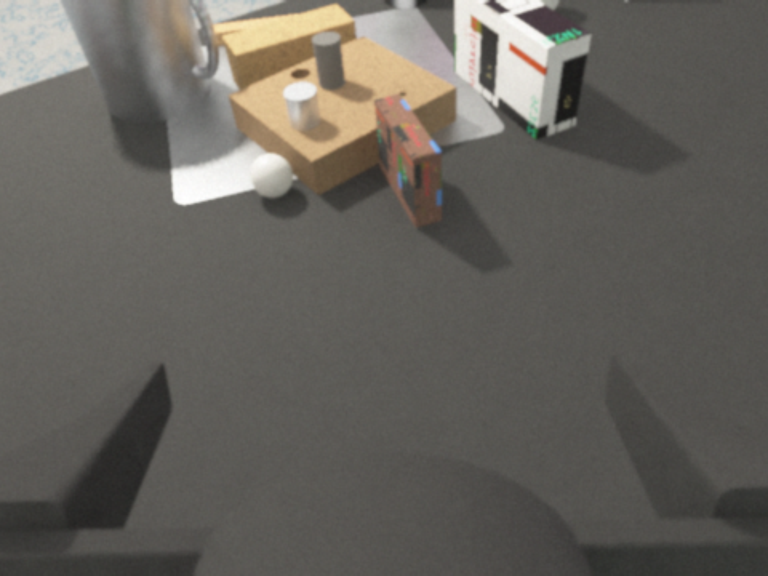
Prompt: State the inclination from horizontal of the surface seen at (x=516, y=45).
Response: 90 degrees

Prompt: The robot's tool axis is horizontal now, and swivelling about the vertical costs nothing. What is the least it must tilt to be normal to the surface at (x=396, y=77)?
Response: 90 degrees

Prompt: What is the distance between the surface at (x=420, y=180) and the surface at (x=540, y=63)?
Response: 0.136m

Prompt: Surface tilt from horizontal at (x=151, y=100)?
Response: 89 degrees

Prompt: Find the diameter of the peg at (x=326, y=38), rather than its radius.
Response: 0.022m

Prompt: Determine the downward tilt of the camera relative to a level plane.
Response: 48 degrees

